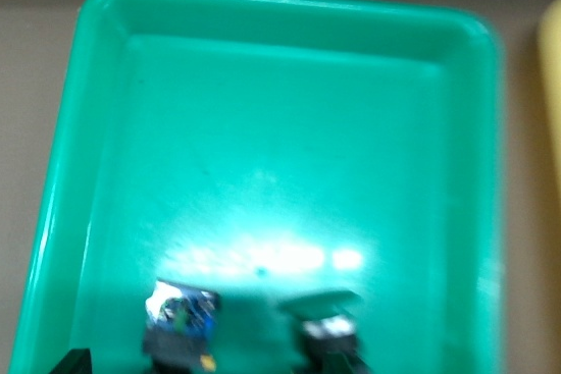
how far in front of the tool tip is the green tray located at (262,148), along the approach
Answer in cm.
Approx. 9.7 cm.
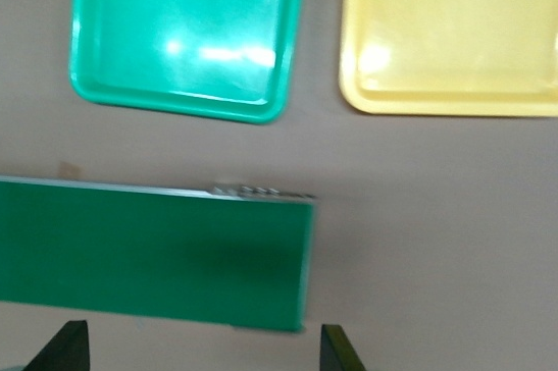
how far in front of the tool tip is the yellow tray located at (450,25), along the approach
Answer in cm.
Approx. 28.9 cm.
